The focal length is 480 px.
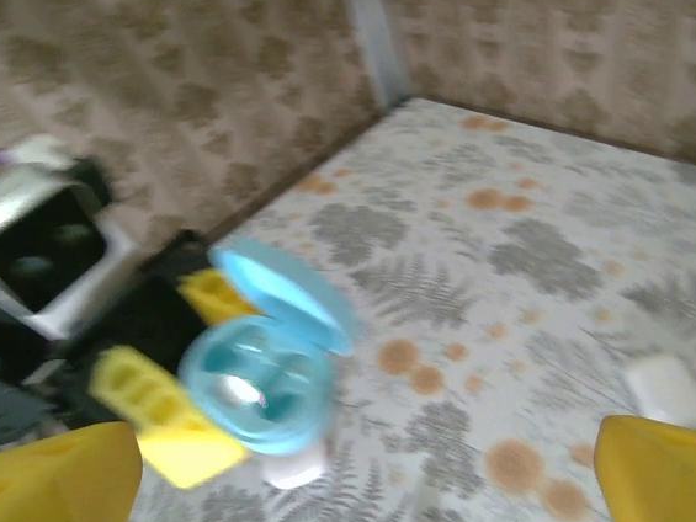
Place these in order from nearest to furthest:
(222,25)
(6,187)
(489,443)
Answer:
(6,187) < (489,443) < (222,25)

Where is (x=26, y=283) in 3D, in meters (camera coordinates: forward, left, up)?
(0.166, 0.110, -0.008)

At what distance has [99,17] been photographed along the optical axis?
58.5cm

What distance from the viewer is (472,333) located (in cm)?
46.4

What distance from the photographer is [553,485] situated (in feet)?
1.143

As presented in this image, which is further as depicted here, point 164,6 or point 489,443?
point 164,6

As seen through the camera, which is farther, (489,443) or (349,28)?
(349,28)

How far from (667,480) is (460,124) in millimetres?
707

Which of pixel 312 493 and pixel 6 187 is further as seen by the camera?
pixel 312 493

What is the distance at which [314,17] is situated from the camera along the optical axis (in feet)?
2.450

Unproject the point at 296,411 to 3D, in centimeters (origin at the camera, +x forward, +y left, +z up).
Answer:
(15.3, 1.6, -4.8)

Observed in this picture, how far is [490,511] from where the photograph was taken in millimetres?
351

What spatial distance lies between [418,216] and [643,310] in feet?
0.912

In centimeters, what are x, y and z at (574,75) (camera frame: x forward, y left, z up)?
(58.7, -28.3, 23.1)

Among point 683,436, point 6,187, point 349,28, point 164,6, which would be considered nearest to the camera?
point 683,436

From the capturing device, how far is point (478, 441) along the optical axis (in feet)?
1.279

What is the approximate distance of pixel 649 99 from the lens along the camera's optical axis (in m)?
0.530

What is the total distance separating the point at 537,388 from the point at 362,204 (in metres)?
0.350

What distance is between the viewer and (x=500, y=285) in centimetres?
49.3

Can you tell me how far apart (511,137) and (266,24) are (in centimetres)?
39.3

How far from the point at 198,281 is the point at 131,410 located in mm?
59

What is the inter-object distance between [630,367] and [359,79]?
649 mm

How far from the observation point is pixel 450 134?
2.347ft
